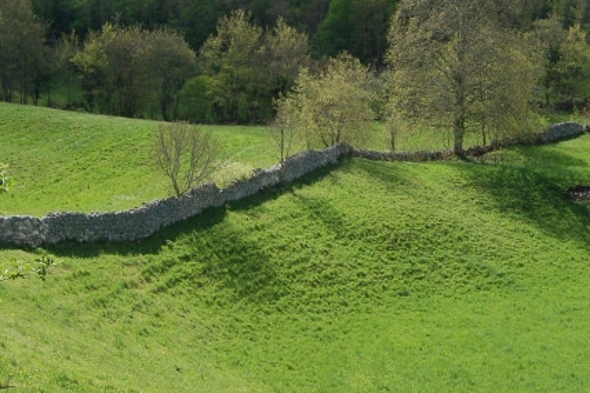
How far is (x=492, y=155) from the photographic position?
44373 mm

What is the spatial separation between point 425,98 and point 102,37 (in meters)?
38.1

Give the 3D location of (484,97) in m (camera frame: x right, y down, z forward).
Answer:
(10.45, -5.49, 41.44)

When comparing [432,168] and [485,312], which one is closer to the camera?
[485,312]

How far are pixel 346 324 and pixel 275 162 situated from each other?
48.5ft

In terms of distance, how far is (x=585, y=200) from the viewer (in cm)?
3724

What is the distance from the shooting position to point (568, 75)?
63.1 meters

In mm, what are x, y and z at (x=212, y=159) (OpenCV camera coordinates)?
(-3410, -1588, 33592)

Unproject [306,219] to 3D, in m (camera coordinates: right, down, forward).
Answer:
(0.54, 0.97, 31.87)

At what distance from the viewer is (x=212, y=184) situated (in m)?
31.0

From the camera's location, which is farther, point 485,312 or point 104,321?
point 485,312

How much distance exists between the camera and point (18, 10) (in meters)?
66.9

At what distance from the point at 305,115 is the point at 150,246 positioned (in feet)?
49.2

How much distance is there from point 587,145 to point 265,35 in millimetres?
37032

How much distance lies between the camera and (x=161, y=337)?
2266cm

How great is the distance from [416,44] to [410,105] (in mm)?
3466

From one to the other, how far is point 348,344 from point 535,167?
21888 mm

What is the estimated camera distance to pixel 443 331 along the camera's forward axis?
2515 cm

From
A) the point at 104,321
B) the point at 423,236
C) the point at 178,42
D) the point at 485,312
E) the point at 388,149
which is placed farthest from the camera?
the point at 178,42

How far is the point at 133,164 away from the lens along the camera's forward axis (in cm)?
4135

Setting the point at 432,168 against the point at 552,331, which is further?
the point at 432,168

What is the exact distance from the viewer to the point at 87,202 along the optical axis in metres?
34.1

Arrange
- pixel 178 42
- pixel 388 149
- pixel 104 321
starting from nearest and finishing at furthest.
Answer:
pixel 104 321, pixel 388 149, pixel 178 42
